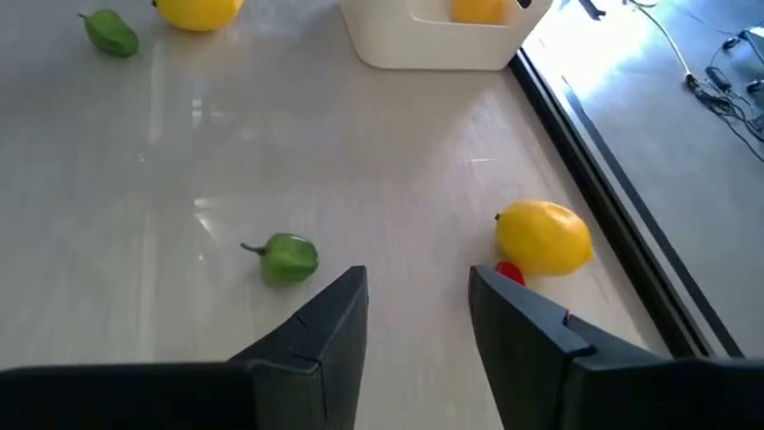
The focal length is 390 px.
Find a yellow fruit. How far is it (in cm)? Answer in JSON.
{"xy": [542, 232], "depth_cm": 26.8}
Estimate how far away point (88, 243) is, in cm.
23.0
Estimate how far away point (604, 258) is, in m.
0.332
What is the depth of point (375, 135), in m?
0.337
